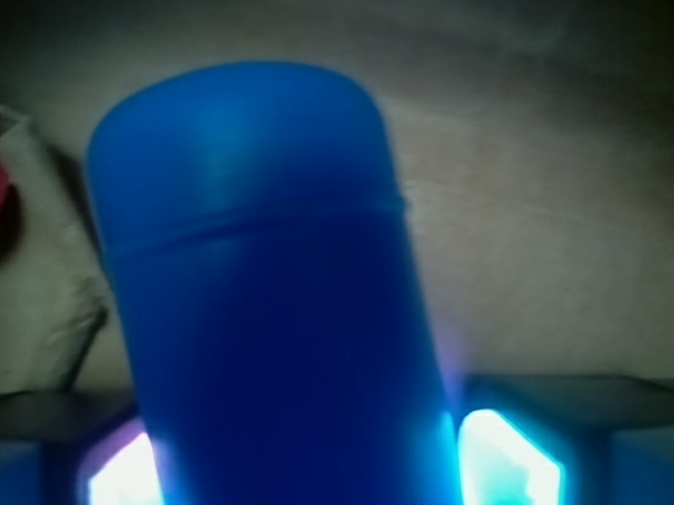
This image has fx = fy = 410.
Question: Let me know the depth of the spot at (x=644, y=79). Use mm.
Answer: 81 millimeters

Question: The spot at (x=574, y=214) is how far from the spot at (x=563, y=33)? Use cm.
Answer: 3.6 centimeters

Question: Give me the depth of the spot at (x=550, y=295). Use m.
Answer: 0.077 meters

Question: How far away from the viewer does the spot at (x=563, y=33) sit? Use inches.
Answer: 3.1 inches

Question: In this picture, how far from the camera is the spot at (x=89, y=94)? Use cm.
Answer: 7.3 centimeters

